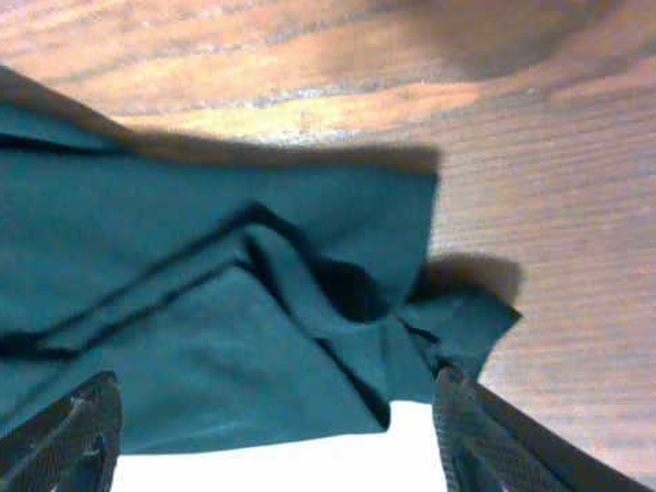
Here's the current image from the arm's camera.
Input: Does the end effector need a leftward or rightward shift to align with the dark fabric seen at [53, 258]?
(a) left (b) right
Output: a
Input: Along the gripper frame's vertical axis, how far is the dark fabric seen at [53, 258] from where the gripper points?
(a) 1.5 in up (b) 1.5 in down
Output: b
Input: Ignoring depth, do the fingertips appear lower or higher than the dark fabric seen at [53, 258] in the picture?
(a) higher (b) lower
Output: b
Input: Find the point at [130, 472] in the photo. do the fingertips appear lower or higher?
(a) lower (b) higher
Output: b
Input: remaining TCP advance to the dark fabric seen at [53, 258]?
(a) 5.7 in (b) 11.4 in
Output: a
